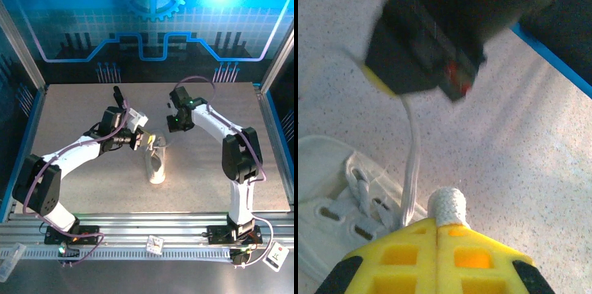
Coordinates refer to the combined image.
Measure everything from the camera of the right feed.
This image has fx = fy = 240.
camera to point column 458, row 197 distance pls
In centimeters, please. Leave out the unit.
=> 9.3
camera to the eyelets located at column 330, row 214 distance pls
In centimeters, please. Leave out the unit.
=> 17.3
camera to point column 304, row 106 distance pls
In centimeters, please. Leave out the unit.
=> 25.4
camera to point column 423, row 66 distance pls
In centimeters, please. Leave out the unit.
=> 13.6
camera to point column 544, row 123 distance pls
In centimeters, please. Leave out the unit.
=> 43.6
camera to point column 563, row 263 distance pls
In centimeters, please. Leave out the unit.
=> 30.8
